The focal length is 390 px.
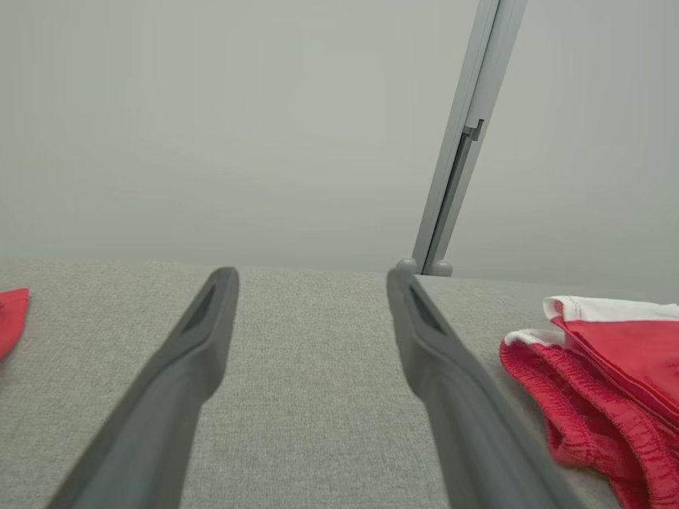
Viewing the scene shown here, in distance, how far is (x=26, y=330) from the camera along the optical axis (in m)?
0.272

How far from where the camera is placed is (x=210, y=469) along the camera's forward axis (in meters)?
0.200

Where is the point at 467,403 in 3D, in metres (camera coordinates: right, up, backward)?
(0.022, -0.025, -0.067)

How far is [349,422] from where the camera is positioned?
0.778ft

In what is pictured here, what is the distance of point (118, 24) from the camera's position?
0.523 metres

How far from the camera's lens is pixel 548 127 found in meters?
0.654

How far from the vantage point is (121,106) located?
22.49 inches

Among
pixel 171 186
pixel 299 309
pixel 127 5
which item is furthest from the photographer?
pixel 171 186

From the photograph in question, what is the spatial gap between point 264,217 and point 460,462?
63.8 cm

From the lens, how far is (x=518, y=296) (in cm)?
41.6

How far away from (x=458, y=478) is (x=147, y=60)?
2.124ft

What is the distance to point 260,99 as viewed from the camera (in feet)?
1.928

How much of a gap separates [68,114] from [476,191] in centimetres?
66.7

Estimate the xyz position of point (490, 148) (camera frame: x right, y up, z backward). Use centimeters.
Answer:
(25.0, 17.7, -66.4)

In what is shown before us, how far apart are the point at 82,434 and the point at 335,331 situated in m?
0.178

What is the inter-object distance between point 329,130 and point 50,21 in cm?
41.6

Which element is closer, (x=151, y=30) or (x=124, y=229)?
(x=151, y=30)

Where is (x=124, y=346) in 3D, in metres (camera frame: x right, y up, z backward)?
(-0.150, -0.064, -0.269)

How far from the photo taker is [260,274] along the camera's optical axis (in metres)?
0.391

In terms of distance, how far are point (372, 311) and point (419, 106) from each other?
400mm

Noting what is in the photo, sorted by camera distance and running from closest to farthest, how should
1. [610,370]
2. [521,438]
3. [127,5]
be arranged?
[521,438], [610,370], [127,5]

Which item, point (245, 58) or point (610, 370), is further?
point (245, 58)

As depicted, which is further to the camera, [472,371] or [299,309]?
[299,309]
